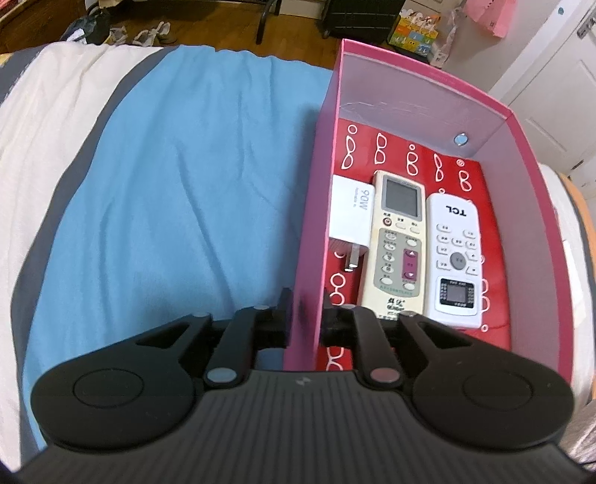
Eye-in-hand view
For this image, determine the depth of the white TCL remote at x=455, y=257. Report lengths in inches. Reply in plain English.
The photo places the white TCL remote at x=455, y=257 at a depth of 8.6 inches.
Is the cream remote at x=398, y=242 more in the foreground than the spot at pixel x=373, y=327? Reply YES or NO.
NO
Based on this photo, what's the distance between the spot at pixel x=505, y=153 and the cream remote at x=398, y=242 in inches? Reply in plain English.
Going straight from the spot at pixel x=505, y=153 to the cream remote at x=398, y=242 covers 7.0 inches.
Let me know the depth of the pink box at x=536, y=223. Report lengths in inches. Reply in plain English.
The z-distance from the camera to the pink box at x=536, y=223 is 7.6 inches.
Depth reading at the white charger at x=349, y=215 in inches? Reply in plain English.
The white charger at x=349, y=215 appears at a camera distance of 8.1 inches.
